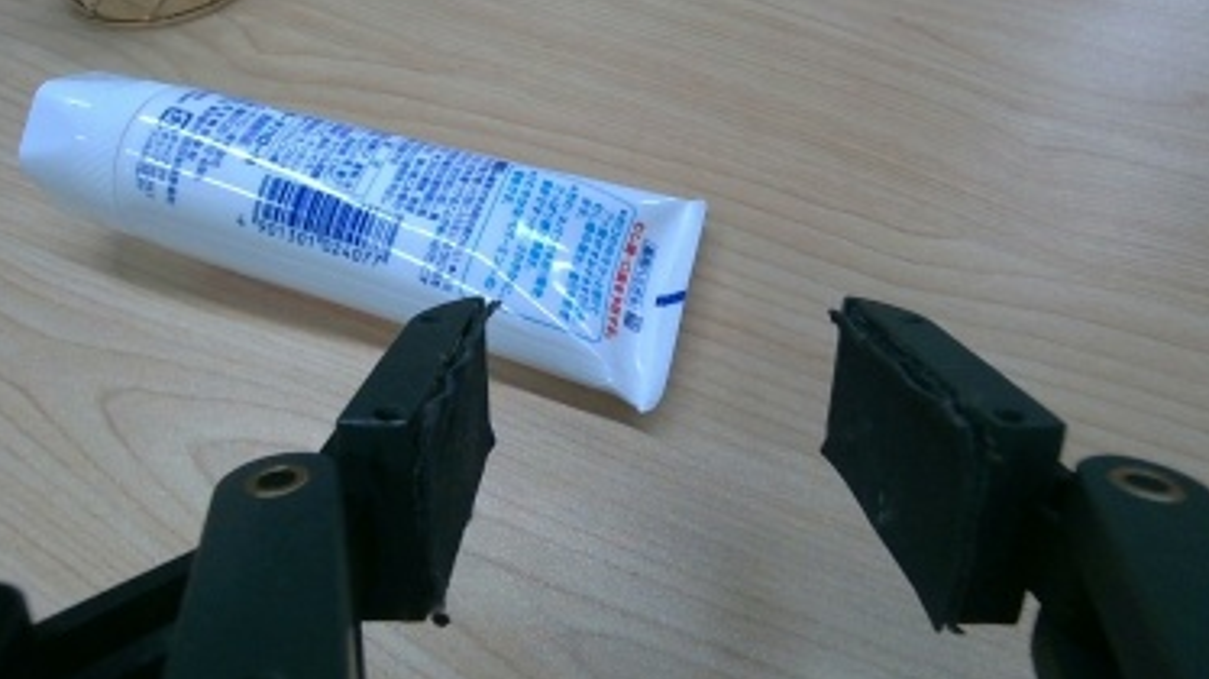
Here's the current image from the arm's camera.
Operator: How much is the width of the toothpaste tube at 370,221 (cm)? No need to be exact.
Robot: 4 centimeters
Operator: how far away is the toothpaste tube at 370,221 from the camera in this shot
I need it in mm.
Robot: 151 millimeters
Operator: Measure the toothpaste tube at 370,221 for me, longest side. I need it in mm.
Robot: 153 millimeters
